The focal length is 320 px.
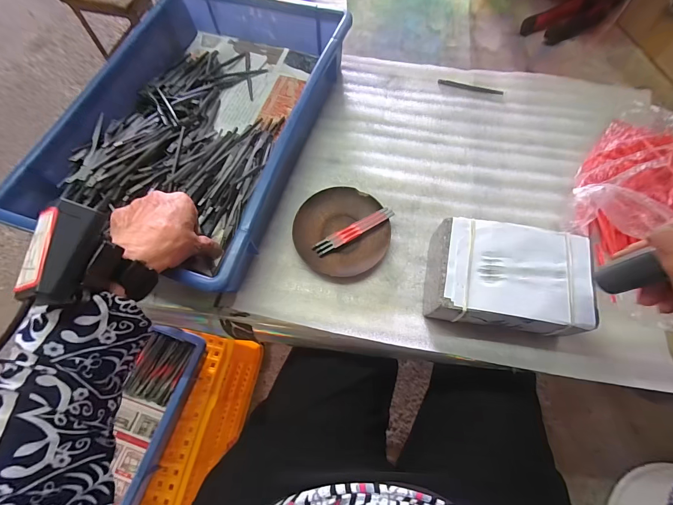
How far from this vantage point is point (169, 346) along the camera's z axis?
0.616 m

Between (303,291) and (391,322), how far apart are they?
0.106 meters

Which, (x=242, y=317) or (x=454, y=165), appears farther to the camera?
(x=454, y=165)

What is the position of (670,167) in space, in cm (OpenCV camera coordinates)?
(37.9, -9.6, 36.3)

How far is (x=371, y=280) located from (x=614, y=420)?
2.957 feet

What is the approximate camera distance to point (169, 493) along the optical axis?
21.61 inches

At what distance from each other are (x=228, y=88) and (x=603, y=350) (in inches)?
23.87

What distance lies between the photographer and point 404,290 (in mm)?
372

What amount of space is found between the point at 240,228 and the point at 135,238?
0.091m

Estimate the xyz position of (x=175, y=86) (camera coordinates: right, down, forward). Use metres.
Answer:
(-0.234, -0.241, 0.464)

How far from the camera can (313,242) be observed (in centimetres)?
38.5

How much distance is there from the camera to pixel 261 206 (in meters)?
0.346

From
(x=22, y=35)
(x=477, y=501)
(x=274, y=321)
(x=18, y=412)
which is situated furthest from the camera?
(x=22, y=35)

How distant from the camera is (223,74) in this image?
49.5 cm

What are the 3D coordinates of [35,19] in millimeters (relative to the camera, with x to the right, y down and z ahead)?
(-1365, -1055, 1451)

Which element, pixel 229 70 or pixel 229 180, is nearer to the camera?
pixel 229 180

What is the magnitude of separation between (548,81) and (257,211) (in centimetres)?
47.0

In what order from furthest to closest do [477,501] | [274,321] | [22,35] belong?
[22,35] → [477,501] → [274,321]

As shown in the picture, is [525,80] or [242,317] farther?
[525,80]

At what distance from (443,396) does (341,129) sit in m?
0.407

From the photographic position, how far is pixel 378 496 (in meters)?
0.277

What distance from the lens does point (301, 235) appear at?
0.386 m

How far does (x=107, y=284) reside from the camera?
243mm
